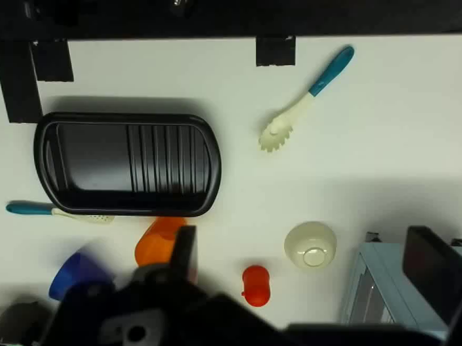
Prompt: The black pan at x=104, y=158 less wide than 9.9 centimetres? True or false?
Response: False

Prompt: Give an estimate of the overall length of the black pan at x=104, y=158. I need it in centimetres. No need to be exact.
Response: Approximately 26 centimetres

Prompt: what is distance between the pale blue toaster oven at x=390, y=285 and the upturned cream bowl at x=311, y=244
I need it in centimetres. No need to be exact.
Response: Approximately 12 centimetres

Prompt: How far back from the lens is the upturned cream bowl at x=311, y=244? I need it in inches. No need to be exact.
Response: Approximately 23 inches

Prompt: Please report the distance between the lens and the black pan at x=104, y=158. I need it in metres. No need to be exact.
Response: Approximately 0.55 metres

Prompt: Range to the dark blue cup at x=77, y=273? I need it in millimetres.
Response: Approximately 596 millimetres

